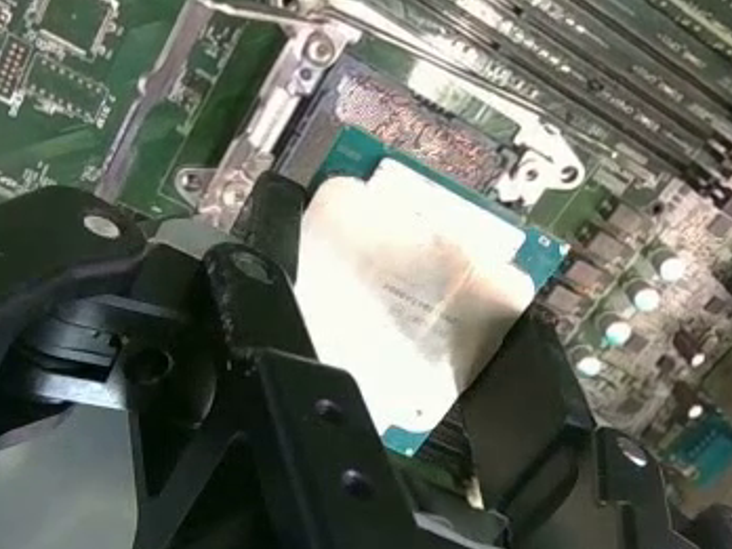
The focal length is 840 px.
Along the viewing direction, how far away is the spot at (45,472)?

0.209 m

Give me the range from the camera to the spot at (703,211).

0.262 m

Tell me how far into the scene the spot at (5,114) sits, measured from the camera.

0.225 m

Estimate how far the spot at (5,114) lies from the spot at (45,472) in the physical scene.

0.097 m

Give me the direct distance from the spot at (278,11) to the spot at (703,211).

0.143 m

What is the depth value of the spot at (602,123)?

0.242 m

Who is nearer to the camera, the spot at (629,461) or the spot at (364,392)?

The spot at (629,461)

